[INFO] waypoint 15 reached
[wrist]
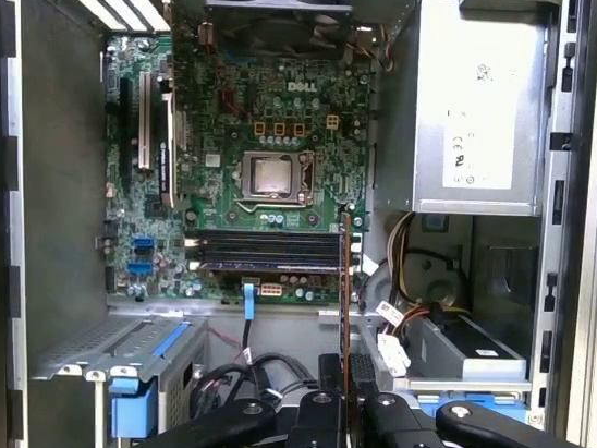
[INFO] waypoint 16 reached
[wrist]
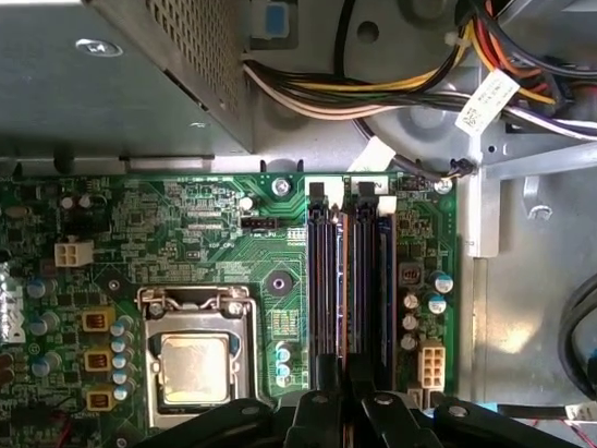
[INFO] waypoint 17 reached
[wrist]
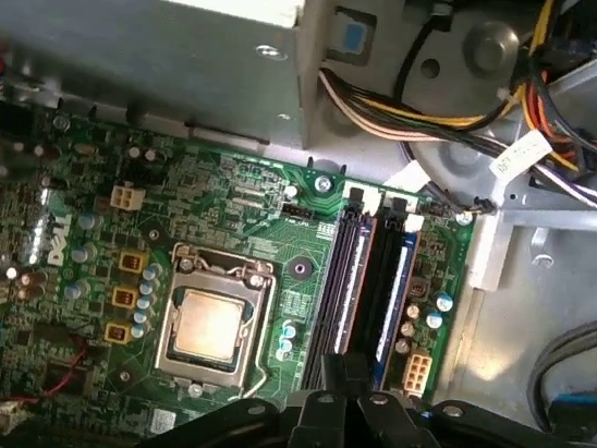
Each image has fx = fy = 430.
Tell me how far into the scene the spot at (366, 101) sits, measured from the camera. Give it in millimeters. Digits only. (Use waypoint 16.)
189
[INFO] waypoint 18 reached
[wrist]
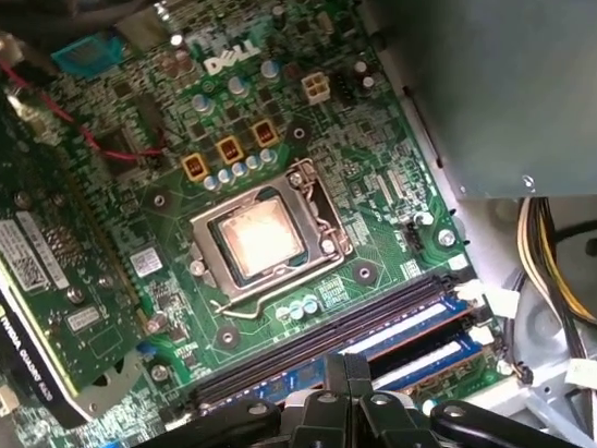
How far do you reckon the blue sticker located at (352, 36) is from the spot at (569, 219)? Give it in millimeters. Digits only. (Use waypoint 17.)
134
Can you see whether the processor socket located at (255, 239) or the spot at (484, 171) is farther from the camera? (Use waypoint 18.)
processor socket located at (255, 239)
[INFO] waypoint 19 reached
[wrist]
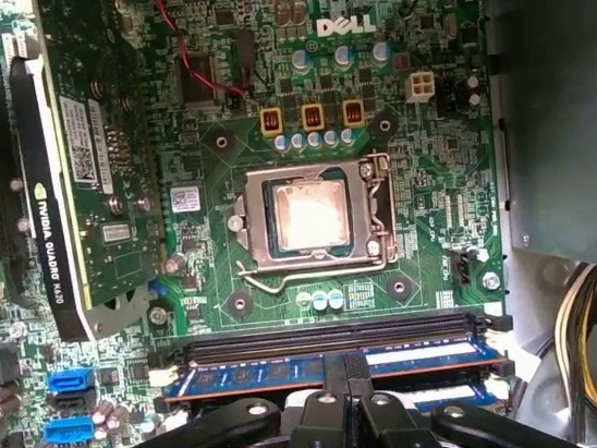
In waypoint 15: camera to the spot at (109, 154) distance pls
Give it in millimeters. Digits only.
407
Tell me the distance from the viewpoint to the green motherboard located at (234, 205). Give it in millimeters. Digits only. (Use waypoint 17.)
215
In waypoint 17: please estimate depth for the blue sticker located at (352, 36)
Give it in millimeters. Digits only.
219
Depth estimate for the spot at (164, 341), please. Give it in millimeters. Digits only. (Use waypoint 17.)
215
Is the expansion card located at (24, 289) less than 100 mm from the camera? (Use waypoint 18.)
No
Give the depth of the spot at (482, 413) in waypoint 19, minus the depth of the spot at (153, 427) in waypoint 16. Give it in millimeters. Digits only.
-94
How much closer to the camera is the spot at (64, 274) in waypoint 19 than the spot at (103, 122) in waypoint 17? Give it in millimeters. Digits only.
84
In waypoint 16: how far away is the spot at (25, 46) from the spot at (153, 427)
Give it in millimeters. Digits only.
180
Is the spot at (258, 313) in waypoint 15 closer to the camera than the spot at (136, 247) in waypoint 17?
No
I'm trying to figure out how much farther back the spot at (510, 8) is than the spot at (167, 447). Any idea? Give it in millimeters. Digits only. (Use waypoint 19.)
102
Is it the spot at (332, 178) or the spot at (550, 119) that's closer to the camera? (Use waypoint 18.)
spot at (550, 119)
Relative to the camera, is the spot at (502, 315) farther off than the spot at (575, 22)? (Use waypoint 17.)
Yes
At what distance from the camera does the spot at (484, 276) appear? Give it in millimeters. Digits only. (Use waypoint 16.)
209
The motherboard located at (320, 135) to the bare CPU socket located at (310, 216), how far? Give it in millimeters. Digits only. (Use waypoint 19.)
37
